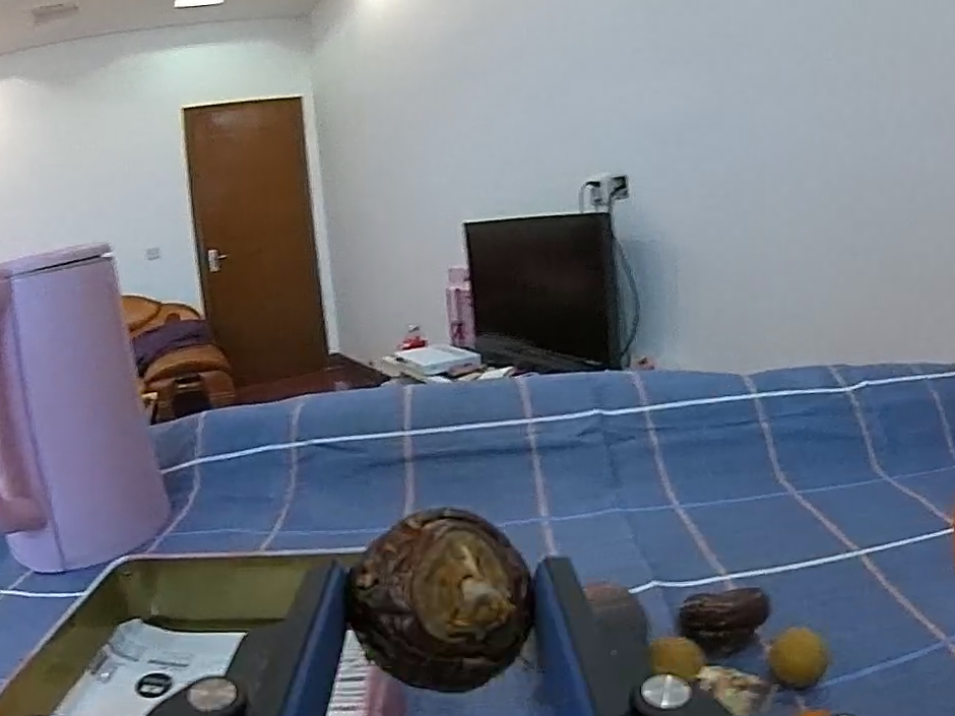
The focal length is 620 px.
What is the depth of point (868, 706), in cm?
18.7
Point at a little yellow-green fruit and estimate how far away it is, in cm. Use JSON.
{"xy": [798, 656], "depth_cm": 20.7}
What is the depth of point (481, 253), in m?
2.13
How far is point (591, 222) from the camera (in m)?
1.60
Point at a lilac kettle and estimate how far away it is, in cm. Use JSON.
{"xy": [47, 441], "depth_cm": 34.4}
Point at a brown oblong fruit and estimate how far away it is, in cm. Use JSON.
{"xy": [442, 601], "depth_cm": 10.9}
